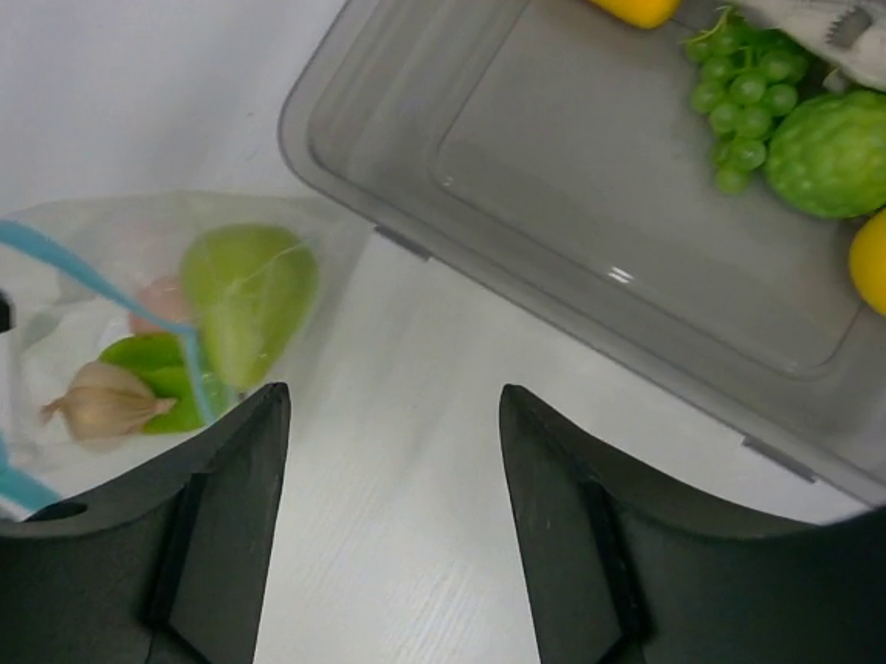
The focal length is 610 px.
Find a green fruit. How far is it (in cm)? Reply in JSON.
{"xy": [826, 165], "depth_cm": 32.7}
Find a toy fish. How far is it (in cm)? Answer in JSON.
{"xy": [829, 8], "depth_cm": 31.8}
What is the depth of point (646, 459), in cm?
37.7
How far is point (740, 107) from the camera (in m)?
0.364
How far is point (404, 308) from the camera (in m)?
0.413
